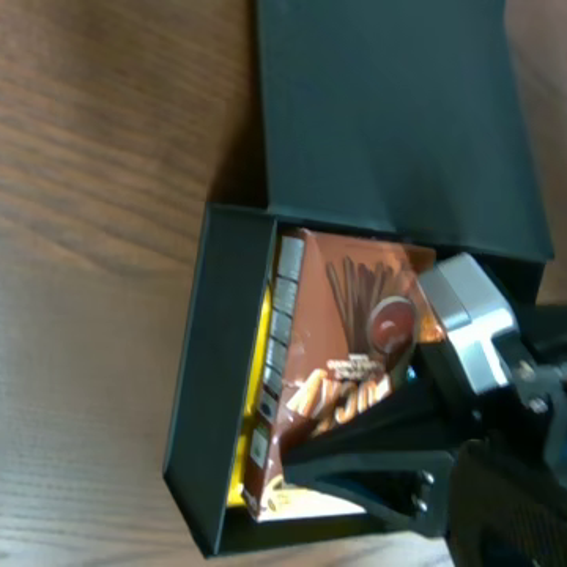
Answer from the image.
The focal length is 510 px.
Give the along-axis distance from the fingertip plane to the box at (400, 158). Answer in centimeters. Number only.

20.8

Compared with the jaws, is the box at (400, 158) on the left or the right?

right

